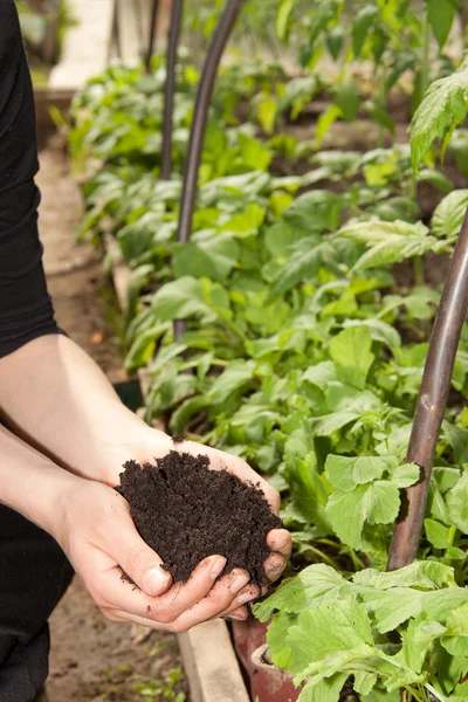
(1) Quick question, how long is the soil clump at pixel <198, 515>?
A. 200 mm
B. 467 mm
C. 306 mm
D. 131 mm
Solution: D. 131 mm
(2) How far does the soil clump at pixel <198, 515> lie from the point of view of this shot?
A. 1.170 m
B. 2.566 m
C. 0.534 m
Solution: A. 1.170 m
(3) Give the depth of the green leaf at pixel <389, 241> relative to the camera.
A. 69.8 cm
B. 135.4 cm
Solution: B. 135.4 cm
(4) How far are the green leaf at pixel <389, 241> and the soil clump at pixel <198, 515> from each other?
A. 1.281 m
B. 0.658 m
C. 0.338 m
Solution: C. 0.338 m
